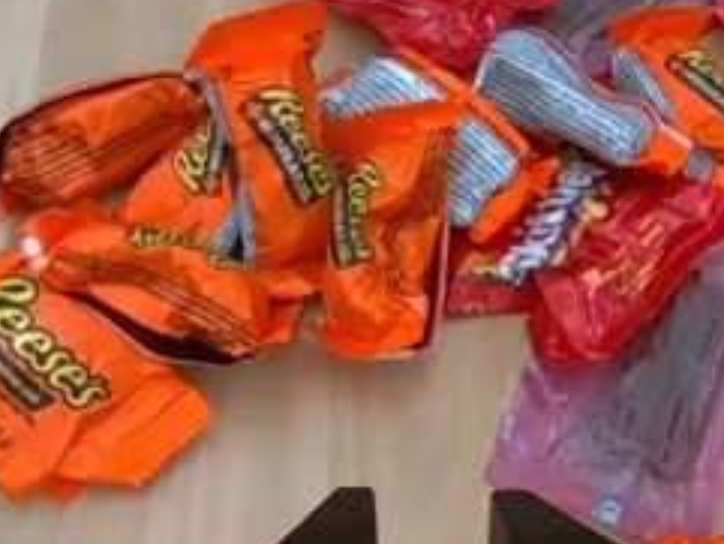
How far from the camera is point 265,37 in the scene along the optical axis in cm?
26.4

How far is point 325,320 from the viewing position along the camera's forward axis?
0.254m

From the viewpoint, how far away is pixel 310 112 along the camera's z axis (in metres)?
0.263

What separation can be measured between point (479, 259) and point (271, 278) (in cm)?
5.9

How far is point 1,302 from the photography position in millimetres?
248

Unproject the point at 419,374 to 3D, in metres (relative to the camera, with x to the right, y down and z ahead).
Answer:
(0.016, 0.028, 0.267)

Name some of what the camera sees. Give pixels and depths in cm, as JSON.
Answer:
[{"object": "orange packet", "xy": [37, 371], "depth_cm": 24.2}]

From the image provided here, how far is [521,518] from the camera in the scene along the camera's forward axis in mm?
95

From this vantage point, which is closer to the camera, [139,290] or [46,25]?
[139,290]

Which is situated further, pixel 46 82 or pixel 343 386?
pixel 46 82

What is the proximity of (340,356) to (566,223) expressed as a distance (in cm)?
7.4

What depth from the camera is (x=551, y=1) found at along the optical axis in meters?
0.322

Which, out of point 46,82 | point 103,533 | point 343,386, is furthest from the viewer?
point 46,82

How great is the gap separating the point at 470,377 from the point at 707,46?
5.83 inches

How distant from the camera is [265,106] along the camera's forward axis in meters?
0.259

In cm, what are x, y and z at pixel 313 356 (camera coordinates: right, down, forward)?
(-1.3, 2.3, 26.7)

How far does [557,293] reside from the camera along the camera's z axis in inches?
10.56

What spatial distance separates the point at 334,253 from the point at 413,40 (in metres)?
0.085
